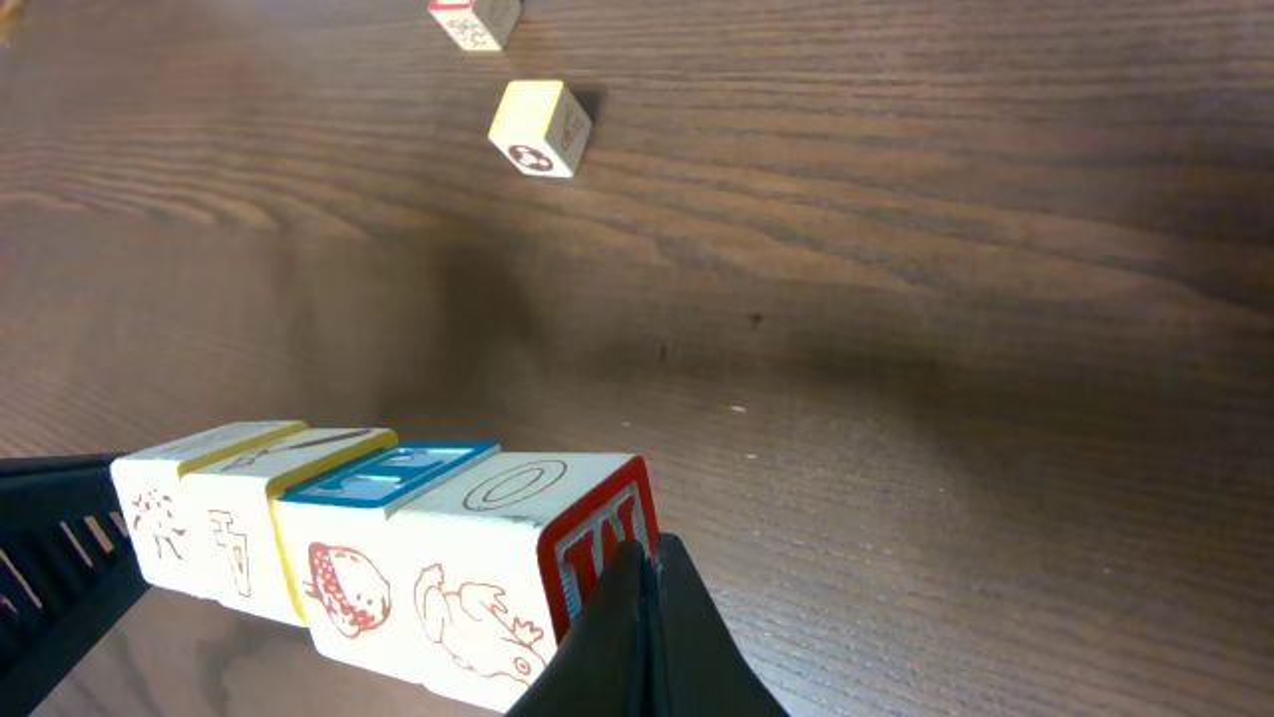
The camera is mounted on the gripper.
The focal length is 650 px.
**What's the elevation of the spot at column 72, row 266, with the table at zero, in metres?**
approximately 0.000m

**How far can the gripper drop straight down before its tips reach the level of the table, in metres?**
approximately 0.138m

